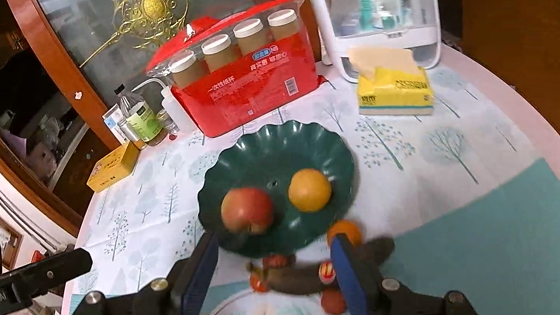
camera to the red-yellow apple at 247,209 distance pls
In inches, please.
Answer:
~11.0in.
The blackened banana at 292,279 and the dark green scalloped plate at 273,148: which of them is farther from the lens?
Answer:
The dark green scalloped plate.
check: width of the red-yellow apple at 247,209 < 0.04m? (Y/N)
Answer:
N.
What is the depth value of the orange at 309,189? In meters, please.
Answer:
~0.280m.
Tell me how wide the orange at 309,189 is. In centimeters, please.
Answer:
~5.2cm.
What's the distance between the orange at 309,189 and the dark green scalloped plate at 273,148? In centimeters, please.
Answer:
~14.8cm.
